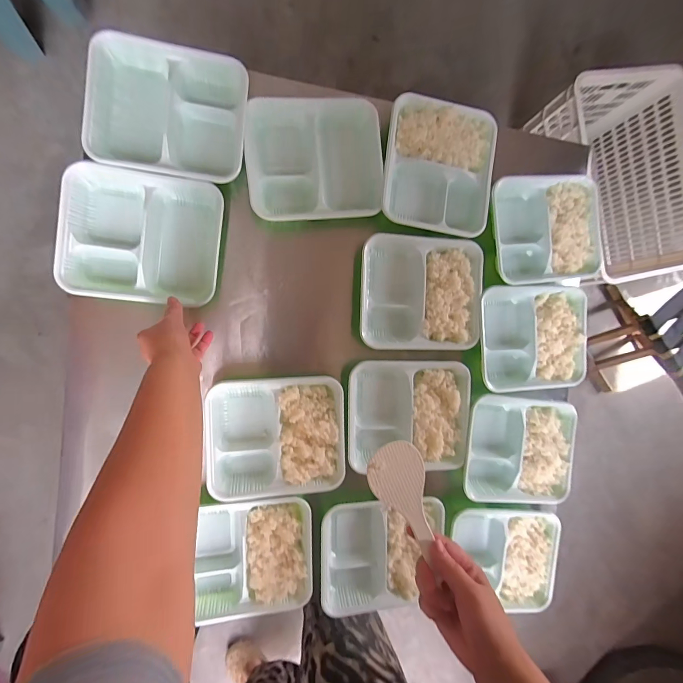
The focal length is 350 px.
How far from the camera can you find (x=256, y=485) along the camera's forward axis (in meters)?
0.56

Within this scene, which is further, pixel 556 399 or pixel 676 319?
pixel 676 319

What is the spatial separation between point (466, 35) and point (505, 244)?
0.89m

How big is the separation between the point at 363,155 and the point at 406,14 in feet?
2.75

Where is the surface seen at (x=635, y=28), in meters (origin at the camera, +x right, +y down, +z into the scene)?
(1.037, -1.105, 1.218)

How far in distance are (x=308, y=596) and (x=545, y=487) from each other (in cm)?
46.9

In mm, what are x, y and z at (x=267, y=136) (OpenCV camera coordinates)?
(-122, -335, 565)

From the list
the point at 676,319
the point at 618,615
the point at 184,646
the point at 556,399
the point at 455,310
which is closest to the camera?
the point at 184,646

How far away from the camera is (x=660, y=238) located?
1049 mm

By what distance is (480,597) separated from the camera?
0.36 metres

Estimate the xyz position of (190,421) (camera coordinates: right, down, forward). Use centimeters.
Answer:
(-15.8, 8.3, 36.1)

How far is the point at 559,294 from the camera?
0.64 metres

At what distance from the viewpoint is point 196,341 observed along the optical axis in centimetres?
51.0

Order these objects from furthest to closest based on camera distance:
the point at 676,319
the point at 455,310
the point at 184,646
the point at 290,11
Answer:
1. the point at 290,11
2. the point at 676,319
3. the point at 455,310
4. the point at 184,646

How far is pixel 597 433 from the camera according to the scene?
1351 mm

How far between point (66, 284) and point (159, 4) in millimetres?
1085

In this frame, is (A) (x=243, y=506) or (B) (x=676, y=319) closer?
(A) (x=243, y=506)

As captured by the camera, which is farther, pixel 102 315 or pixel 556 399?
pixel 556 399

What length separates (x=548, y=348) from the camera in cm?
63.6

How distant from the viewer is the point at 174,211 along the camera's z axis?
1.771 feet

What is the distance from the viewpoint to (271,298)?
0.80 m

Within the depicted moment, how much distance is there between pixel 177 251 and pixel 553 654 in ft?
7.18

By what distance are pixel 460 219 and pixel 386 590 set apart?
0.66 meters
